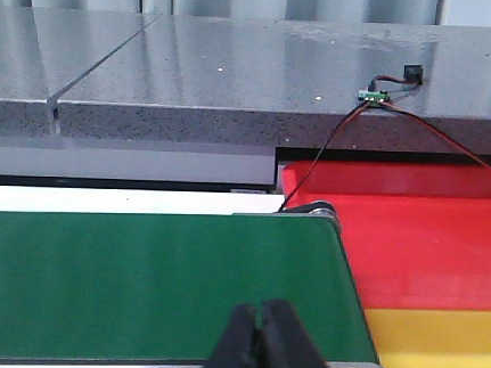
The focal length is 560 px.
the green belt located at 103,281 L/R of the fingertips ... left
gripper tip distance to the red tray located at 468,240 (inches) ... 17.4
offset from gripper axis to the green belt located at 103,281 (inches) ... left by 3.8 and down by 3.6
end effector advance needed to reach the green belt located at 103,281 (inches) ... 7.4
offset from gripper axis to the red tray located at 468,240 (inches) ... right by 7.3 and down by 6.0
